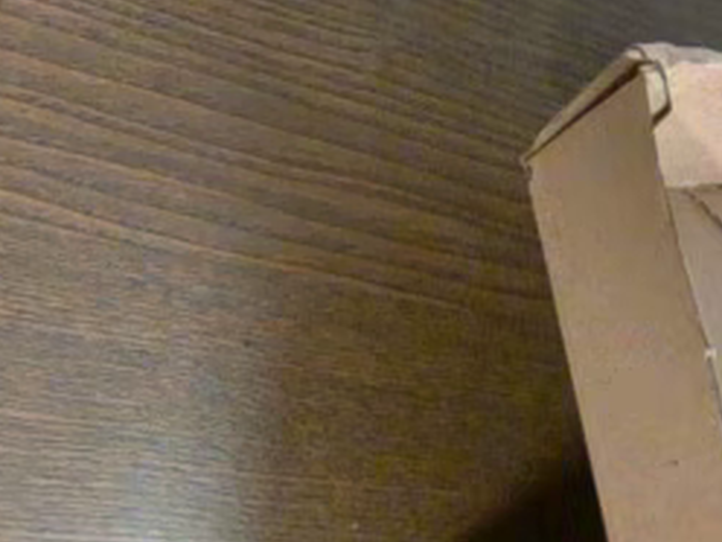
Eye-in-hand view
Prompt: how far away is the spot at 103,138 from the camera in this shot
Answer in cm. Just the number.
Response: 21.4

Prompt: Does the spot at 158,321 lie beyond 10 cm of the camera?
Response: yes

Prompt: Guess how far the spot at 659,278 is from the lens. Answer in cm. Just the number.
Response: 18.5

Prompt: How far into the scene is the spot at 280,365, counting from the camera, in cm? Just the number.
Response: 24.4

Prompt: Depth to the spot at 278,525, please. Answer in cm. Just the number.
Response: 25.0

